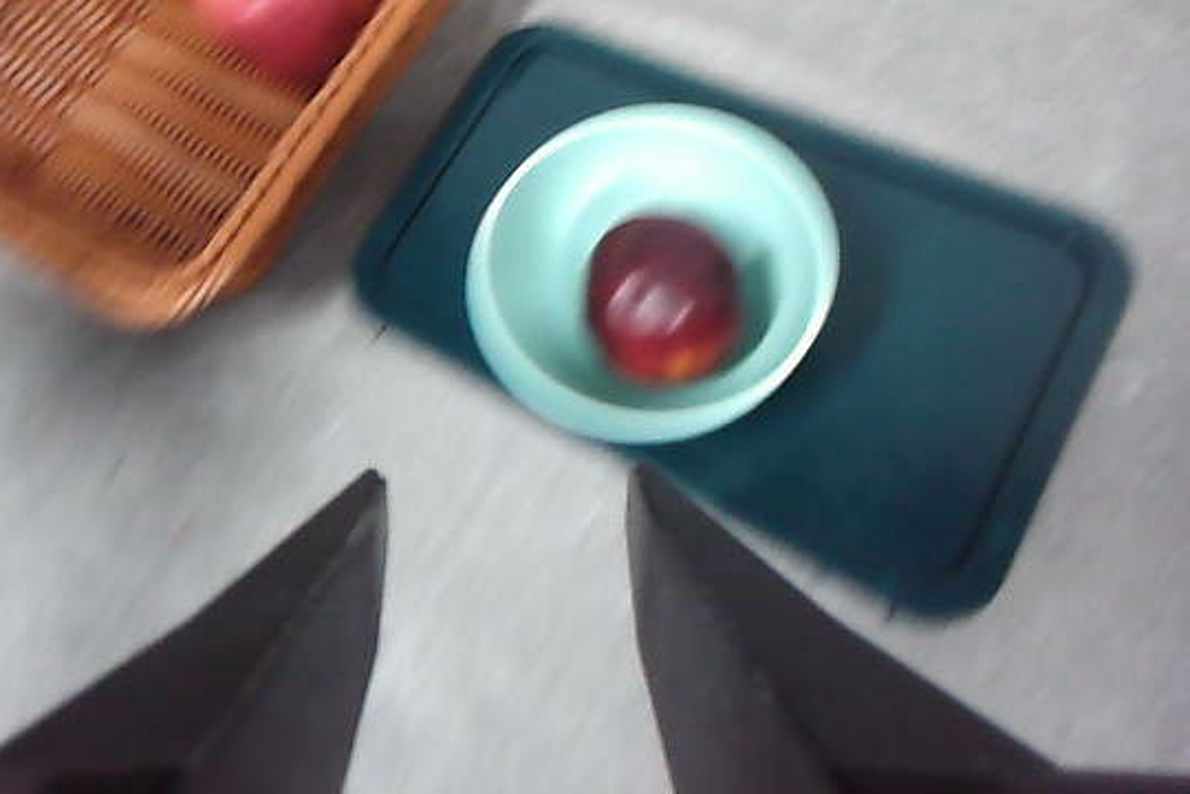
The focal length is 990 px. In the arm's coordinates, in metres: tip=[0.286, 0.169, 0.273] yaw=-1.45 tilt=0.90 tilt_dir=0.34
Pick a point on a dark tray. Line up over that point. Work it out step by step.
Dark tray: pixel (898, 462)
Going straight down, the gripper lands at: (689, 692)
Gap right in the image ~ 0.077 m
Gap up in the image ~ 0.071 m
Image right, in the arm's axes = (cos(yaw), sin(yaw)) = (cos(-1.45), sin(-1.45)) = (0.121, -0.993)
Image up, in the arm's axes = (-sin(yaw), cos(yaw)) = (0.993, 0.121)
Move = gap right * image right + gap up * image up = 0.077 * (0.121, -0.993) + 0.071 * (0.993, 0.121) = (0.080, -0.068) m
New position = tip + move = (0.286, 0.169) + (0.080, -0.068) = (0.366, 0.101) m
Distance to move = sqrt(0.080**2 + (-0.068)**2) = 0.105 m
Already lined up (within 0.02 m)? 0.105 >= 0.02, so no
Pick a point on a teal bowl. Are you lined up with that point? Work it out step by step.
Teal bowl: pixel (673, 159)
Going straight down, the gripper lands at: (689, 692)
Gap right in the image ~ 0.013 m
Gap up in the image ~ 0.181 m
Image right, in the arm's axes = (cos(yaw), sin(yaw)) = (cos(-1.45), sin(-1.45)) = (0.121, -0.993)
Image up, in the arm's axes = (-sin(yaw), cos(yaw)) = (0.993, 0.121)
Move = gap right * image right + gap up * image up = 0.013 * (0.121, -0.993) + 0.181 * (0.993, 0.121) = (0.181, 0.009) m
New position = tip + move = (0.286, 0.169) + (0.181, 0.009) = (0.467, 0.178) m
Distance to move = sqrt(0.181**2 + 0.009**2) = 0.181 m
Lined up (within 0.02 m)? 0.181 >= 0.02, so no
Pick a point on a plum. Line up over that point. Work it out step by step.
Plum: pixel (664, 287)
Going straight down, the gripper lands at: (689, 692)
Gap right in the image ~ 0.007 m (measured parallel to the ground, though from here the point appears left of the landing spot)
Gap up in the image ~ 0.116 m
Image right, in the arm's axes = (cos(yaw), sin(yaw)) = (cos(-1.45), sin(-1.45)) = (0.121, -0.993)
Image up, in the arm's axes = (-sin(yaw), cos(yaw)) = (0.993, 0.121)
Move = gap right * image right + gap up * image up = 0.007 * (0.121, -0.993) + 0.116 * (0.993, 0.121) = (0.116, 0.007) m
New position = tip + move = (0.286, 0.169) + (0.116, 0.007) = (0.402, 0.176) m
Distance to move = sqrt(0.116**2 + 0.007**2) = 0.116 m
Already lined up (within 0.02 m)? 0.116 >= 0.02, so no
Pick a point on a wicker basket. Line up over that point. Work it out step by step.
Wicker basket: pixel (76, 122)
Going straight down, the gripper lands at: (689, 692)
Gap right in the image ~ -0.269 m
Gap up in the image ~ 0.253 m
Image right, in the arm's axes = (cos(yaw), sin(yaw)) = (cos(-1.45), sin(-1.45)) = (0.121, -0.993)
Image up, in the arm's axes = (-sin(yaw), cos(yaw)) = (0.993, 0.121)
Move = gap right * image right + gap up * image up = -0.269 * (0.121, -0.993) + 0.253 * (0.993, 0.121) = (0.219, 0.298) m
New position = tip + move = (0.286, 0.169) + (0.219, 0.298) = (0.505, 0.467) m
Distance to move = sqrt(0.219**2 + 0.298**2) = 0.370 m
Already lined up (within 0.02 m)? 0.370 >= 0.02, so no
